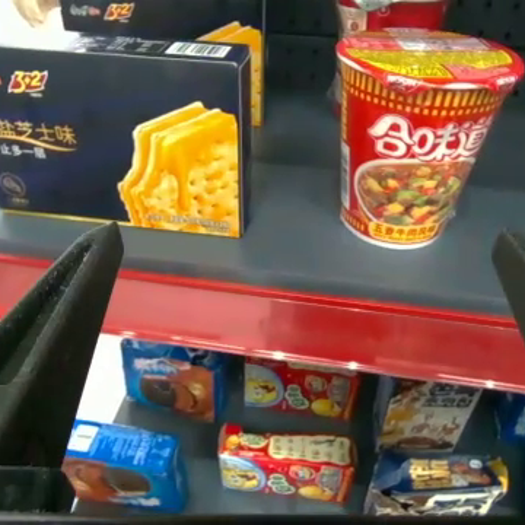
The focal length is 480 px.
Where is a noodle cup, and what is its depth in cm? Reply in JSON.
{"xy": [423, 139], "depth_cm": 27.8}
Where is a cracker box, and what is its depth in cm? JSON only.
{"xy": [118, 139], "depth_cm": 32.0}
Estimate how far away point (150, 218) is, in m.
0.349
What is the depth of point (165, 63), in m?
0.285
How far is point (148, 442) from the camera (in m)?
0.599
